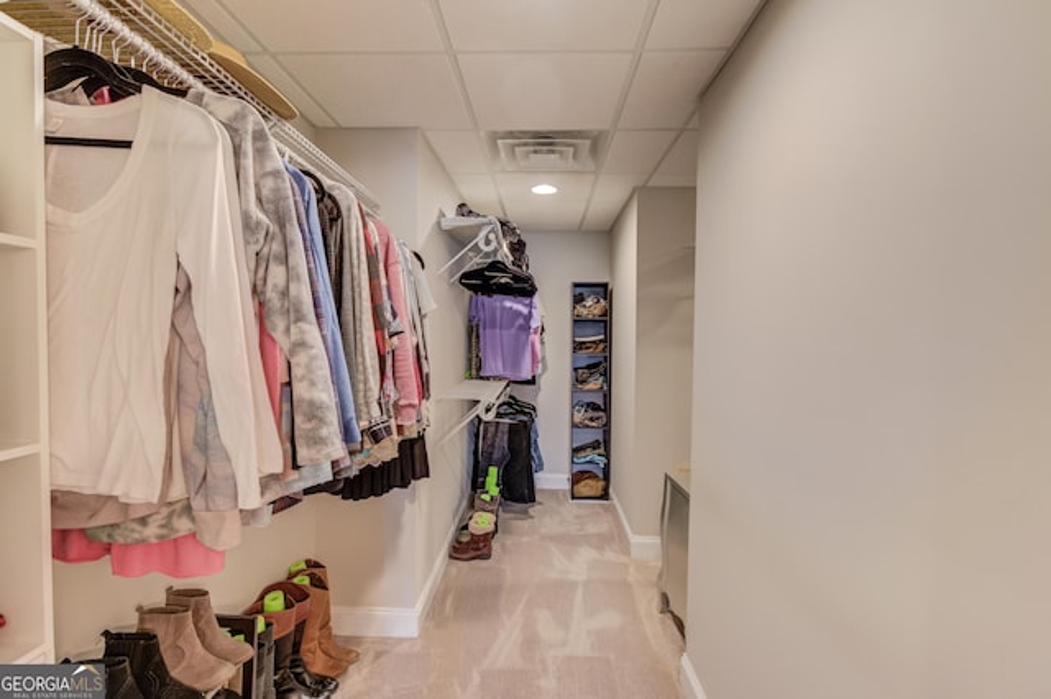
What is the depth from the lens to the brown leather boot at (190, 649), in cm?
127.3
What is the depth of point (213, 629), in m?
1.384
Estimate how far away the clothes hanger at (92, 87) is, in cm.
91.2
